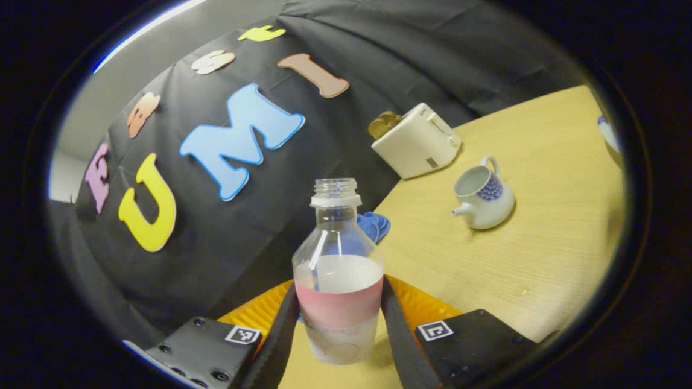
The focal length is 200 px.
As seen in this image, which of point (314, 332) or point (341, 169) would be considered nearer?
point (314, 332)

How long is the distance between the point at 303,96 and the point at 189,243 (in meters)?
0.641

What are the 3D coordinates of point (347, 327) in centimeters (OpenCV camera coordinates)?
(0.3, 10.1, 10.0)

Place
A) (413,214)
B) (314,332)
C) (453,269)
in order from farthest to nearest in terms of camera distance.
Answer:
(413,214) → (453,269) → (314,332)

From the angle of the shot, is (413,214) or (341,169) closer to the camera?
(413,214)

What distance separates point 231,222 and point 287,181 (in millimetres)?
213

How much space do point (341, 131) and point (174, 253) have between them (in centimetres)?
70.4

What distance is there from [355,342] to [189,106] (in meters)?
0.776

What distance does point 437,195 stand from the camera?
39.3 centimetres

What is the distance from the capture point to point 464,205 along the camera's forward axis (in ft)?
0.669

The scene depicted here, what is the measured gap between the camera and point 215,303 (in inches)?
16.53

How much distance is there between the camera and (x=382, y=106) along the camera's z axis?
638 mm

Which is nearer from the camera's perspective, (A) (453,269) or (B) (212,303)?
(A) (453,269)

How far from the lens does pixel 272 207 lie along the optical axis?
1.661 feet

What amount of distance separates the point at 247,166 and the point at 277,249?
282 mm

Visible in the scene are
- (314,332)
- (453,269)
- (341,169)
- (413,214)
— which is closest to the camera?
(314,332)

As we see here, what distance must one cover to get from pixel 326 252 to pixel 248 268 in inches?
19.43

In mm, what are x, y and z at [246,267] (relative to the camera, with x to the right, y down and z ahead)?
(-285, 241, 468)

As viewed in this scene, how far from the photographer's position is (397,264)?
31.0cm

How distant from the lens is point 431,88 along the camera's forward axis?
1.909 ft

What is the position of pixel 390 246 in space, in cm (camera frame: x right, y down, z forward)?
(9.3, 12.3, 38.1)

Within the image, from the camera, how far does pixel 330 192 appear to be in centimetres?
11.5

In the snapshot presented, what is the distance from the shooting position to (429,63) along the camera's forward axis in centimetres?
45.9
